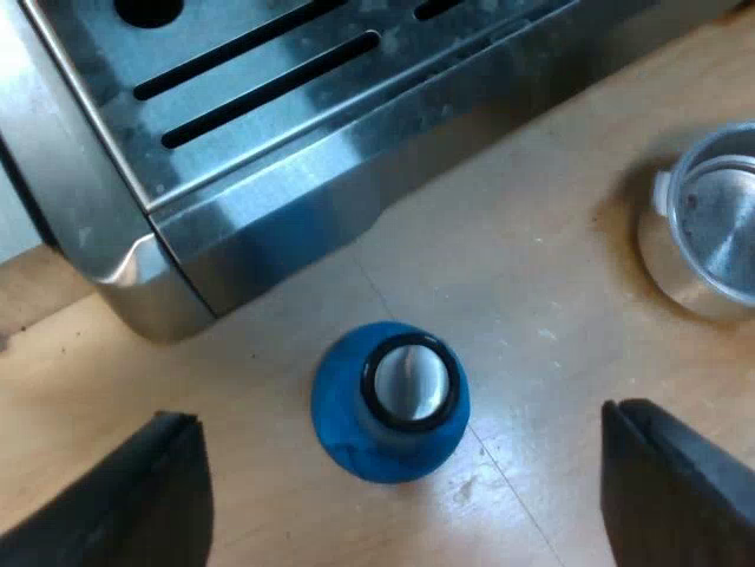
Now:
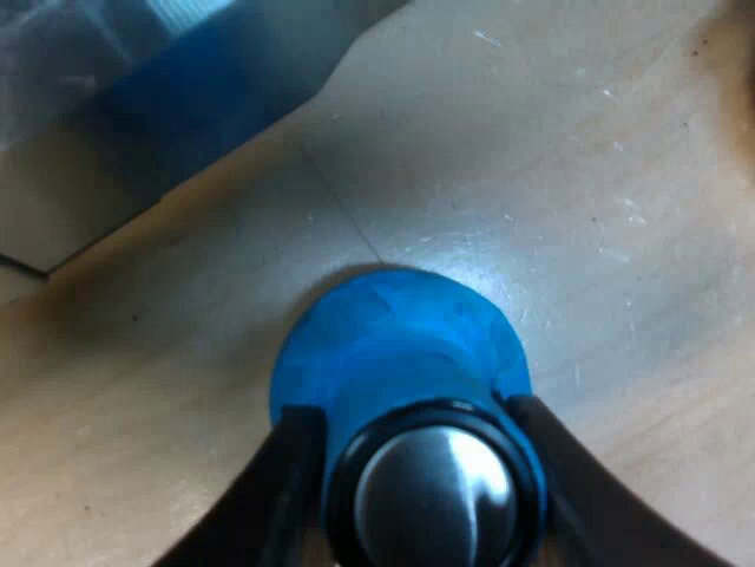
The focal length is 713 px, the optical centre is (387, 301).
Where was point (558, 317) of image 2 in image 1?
[512, 370]
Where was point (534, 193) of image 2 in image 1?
[496, 294]
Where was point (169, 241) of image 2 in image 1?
[279, 310]
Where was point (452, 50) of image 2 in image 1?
[447, 213]
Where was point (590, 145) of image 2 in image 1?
[530, 269]
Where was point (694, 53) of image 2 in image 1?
[593, 221]
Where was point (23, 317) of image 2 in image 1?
[192, 348]
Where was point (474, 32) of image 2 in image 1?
[460, 205]
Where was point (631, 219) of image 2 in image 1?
[557, 313]
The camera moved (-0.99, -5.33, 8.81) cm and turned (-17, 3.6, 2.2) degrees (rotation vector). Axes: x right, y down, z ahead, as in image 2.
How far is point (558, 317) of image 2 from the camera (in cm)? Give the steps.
Same point in image 1: (512, 370)
Lens distortion: small
Without the rotation = (512, 370) rotated by (17, -3.6, -2.2) degrees = (466, 153)
Shift in y = 153 − 317 = -164 px
Pixels from centre = 153 − 301 = -148 px
Depth = (focal length × move down − pixels from centre × move ahead) ÷ shift = (713 × (-5.33) − (-148) × 8.81) ÷ (-164) = (-3800.29 − (-1303.88)) ÷ (-164) = -2496.41 ÷ (-164) = 15.2 cm
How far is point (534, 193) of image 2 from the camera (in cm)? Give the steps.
Same point in image 1: (496, 294)
Lens distortion: small
Without the rotation = (496, 294) rotated by (17, -3.6, -2.2) degrees = (450, 73)
Shift in y = 73 − 193 = -120 px
Pixels from centre = 73 − 301 = -228 px
Depth = (focal length × move down − pixels from centre × move ahead) ÷ shift = (713 × (-5.33) − (-228) × 8.81) ÷ (-120) = (-3800.29 − (-2008.68)) ÷ (-120) = -1791.61 ÷ (-120) = 14.9 cm
